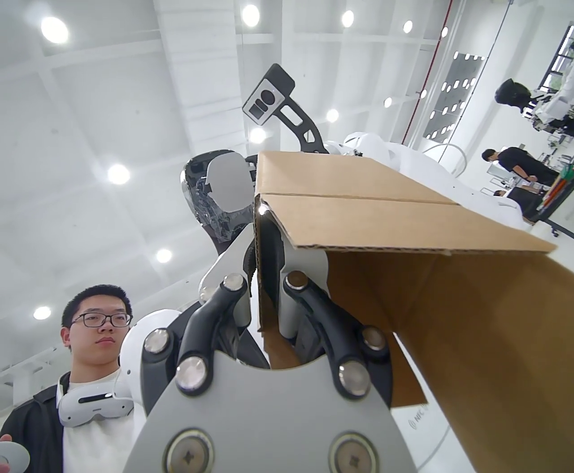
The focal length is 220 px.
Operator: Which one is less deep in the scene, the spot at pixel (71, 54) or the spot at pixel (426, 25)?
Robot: spot at pixel (71, 54)
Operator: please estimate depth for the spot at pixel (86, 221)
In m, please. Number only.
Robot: 4.40
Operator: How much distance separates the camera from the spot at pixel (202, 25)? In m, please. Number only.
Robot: 3.23
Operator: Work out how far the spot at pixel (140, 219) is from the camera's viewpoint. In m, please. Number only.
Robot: 4.74
